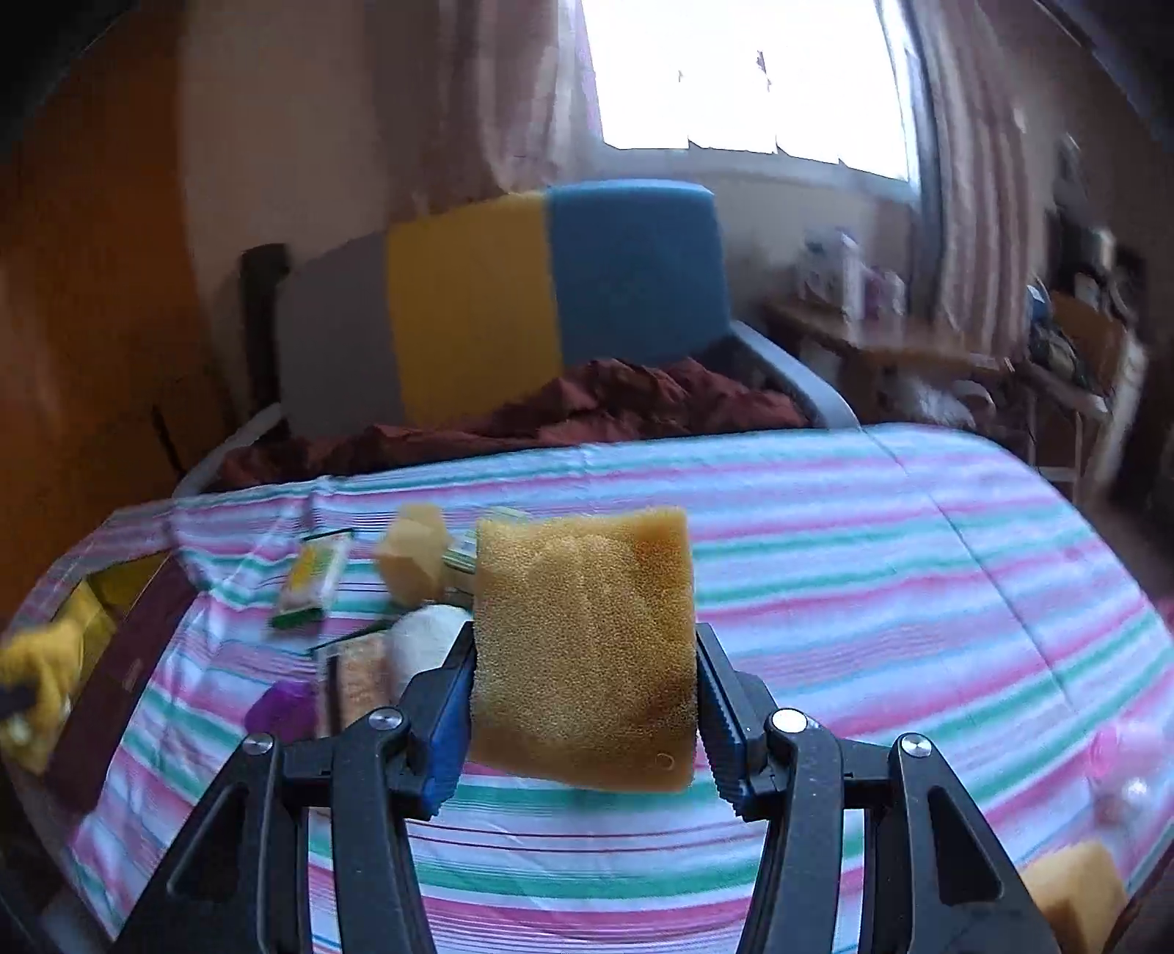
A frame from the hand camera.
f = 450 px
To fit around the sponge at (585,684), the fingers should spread 5.1 cm.
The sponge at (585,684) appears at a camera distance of 9.7 cm.
